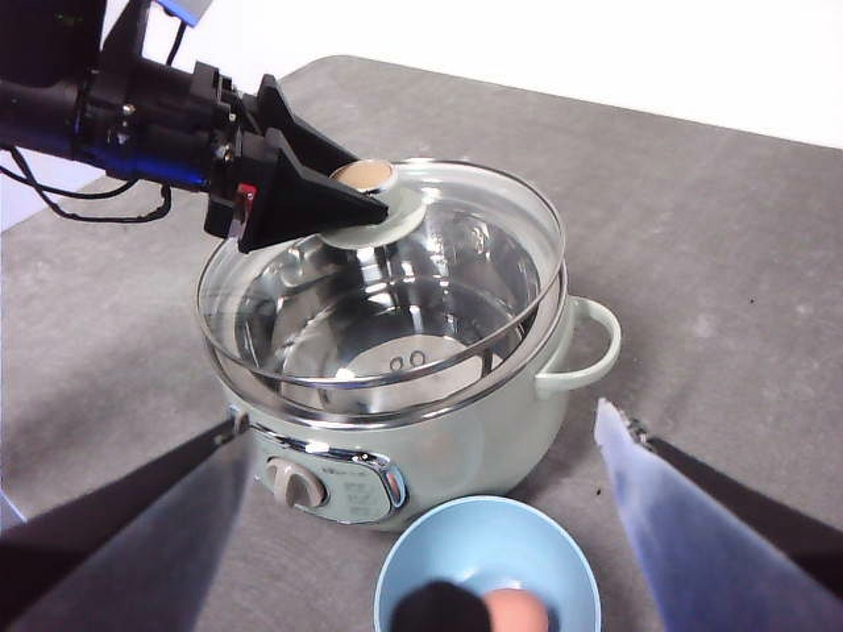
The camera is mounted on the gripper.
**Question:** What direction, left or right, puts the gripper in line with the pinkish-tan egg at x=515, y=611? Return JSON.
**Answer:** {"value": "right"}

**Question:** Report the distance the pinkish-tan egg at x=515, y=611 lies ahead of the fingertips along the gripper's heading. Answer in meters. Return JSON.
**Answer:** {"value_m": 0.144}

